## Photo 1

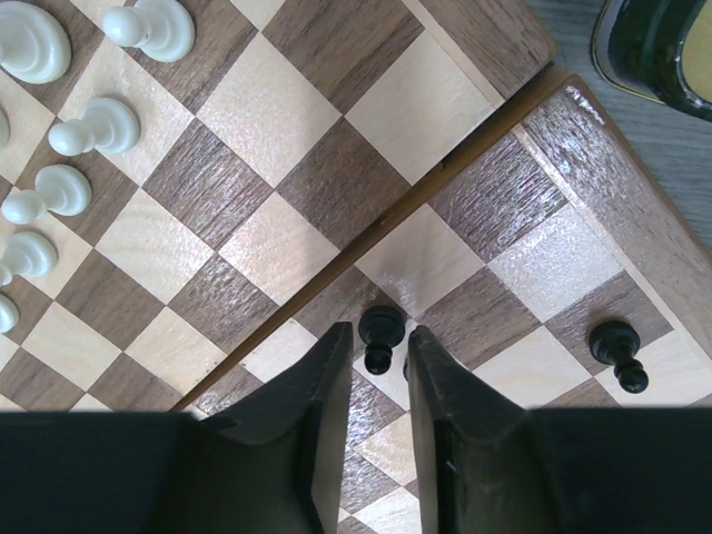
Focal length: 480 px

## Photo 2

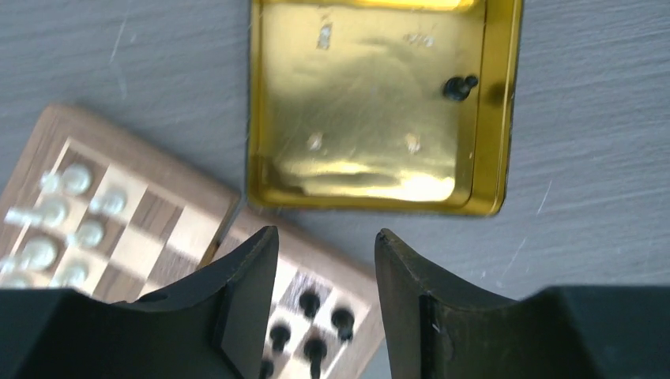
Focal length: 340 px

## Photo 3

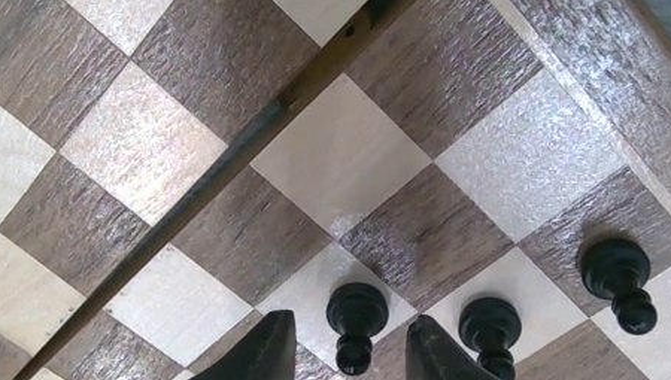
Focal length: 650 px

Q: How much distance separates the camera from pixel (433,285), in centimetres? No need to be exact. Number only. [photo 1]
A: 15
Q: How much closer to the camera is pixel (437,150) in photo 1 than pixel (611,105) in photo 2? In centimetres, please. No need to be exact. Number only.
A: 14
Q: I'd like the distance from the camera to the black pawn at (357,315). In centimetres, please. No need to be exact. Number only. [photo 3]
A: 16
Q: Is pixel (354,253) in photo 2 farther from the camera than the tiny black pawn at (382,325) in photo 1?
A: Yes.
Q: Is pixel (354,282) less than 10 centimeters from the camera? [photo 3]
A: No.
